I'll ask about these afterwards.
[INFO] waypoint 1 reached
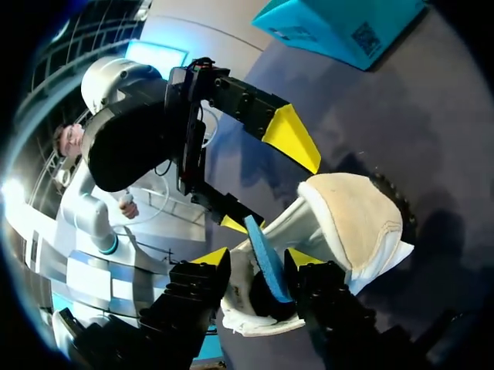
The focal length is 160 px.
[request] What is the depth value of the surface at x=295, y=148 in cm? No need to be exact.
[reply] 8
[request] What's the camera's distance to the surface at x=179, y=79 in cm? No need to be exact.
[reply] 7
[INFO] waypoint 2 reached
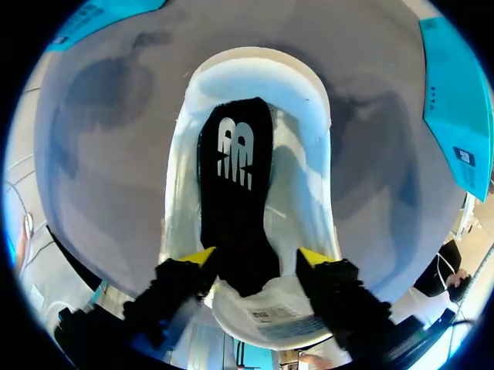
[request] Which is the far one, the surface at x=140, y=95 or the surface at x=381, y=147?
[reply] surface at x=381, y=147
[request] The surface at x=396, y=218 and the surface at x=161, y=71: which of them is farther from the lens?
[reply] surface at x=396, y=218
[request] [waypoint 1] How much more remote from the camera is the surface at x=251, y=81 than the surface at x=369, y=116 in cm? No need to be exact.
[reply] 38
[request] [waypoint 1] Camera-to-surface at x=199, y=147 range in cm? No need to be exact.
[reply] 15
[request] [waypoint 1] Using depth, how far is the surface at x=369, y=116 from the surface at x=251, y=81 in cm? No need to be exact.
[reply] 53
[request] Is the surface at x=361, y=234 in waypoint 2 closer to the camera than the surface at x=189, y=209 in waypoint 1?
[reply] Yes
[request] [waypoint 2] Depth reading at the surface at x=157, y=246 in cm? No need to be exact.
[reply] 20
